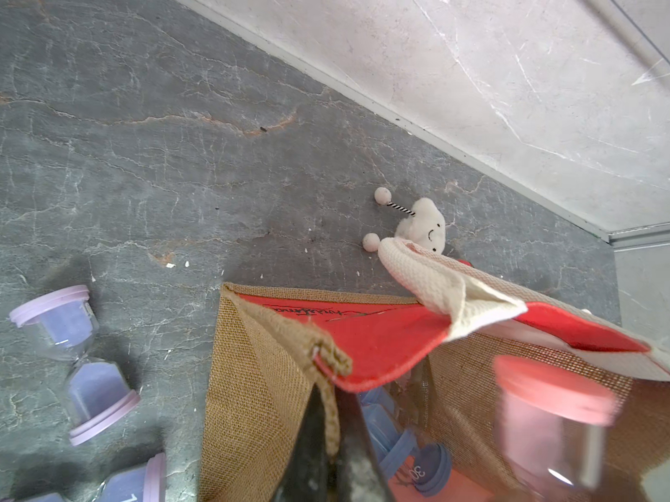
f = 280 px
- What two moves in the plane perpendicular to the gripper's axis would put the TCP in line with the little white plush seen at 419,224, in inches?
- It's 4.3 inches to the right and 2.1 inches down in the gripper's frame.
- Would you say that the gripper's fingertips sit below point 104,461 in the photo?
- No.
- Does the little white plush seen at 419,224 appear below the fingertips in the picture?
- No.
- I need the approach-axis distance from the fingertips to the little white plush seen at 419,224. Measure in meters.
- 0.260 meters more.
